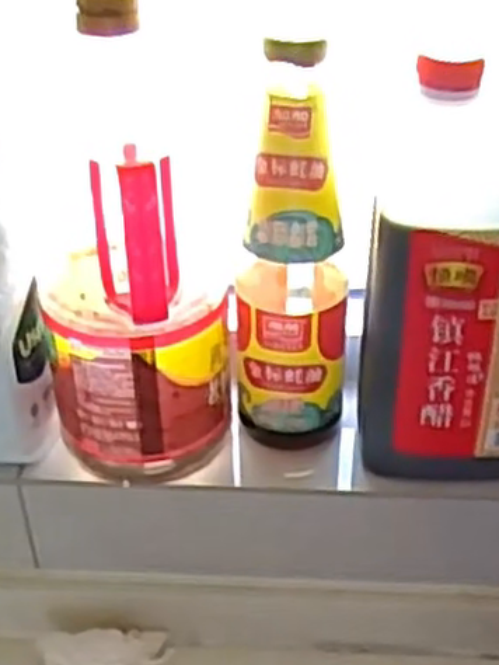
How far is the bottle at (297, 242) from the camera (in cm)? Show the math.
Edges: (292, 40), (290, 448)
Real size ≈ 24.7 cm
Size in the image = √((292 − 290)² + (448 − 40)²) = 408 px
Focal length ≈ 950 px
Distance from the camera = focal length × real size ÷ size in the image = 950 × 24.7 ÷ 408 = 57.5 cm
